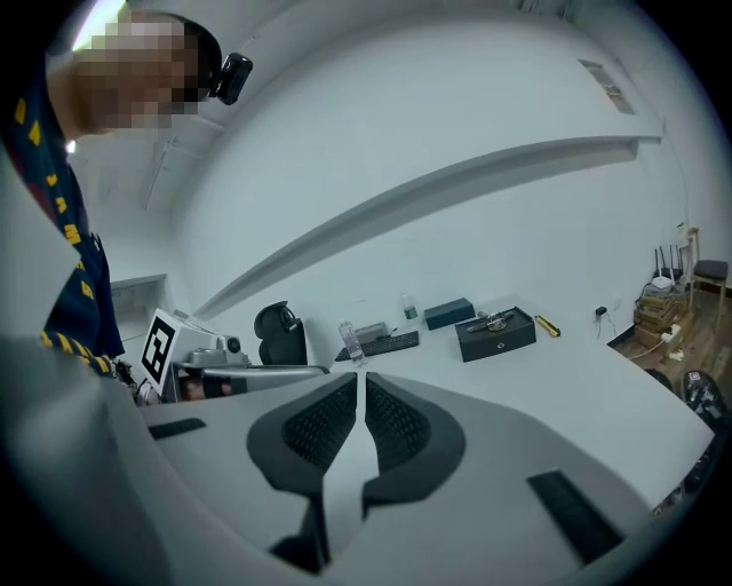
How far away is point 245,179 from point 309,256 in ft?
2.693

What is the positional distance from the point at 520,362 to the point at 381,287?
0.760m

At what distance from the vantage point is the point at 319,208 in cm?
88.3

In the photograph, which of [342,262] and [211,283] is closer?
[342,262]

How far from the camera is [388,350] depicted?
760mm

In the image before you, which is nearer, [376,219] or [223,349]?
[223,349]

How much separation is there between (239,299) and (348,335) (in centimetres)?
134.2

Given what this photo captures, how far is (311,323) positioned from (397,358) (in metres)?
0.741

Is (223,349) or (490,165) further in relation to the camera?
(490,165)

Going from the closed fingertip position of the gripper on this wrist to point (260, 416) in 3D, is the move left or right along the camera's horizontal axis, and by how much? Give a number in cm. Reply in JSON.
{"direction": "left", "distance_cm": 3.2}

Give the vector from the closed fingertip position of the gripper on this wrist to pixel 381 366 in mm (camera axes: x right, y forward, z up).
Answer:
(65, 552, -263)

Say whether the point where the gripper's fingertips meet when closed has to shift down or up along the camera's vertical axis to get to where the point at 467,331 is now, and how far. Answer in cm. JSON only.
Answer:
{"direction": "down", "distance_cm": 9.2}

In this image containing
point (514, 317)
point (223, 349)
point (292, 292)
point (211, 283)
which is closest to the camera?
point (223, 349)

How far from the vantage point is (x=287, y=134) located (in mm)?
863

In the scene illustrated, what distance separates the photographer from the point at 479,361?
0.449 m

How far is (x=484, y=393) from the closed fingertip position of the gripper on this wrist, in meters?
0.416

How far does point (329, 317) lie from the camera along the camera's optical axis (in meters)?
1.144

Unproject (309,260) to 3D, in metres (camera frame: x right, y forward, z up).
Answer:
(-0.387, 1.119, 0.189)

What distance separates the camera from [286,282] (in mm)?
1207

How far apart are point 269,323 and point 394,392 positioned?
0.944 meters

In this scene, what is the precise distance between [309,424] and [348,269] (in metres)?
1.007

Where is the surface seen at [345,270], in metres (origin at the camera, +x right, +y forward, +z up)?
(-0.129, 1.054, 0.110)

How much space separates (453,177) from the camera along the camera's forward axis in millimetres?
774

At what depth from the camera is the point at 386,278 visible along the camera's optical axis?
98.9 centimetres

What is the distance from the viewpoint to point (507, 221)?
2.429ft

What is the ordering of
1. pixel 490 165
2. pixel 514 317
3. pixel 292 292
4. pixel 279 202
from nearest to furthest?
1. pixel 514 317
2. pixel 490 165
3. pixel 279 202
4. pixel 292 292

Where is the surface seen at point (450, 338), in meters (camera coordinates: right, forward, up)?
(0.346, 0.664, -0.207)
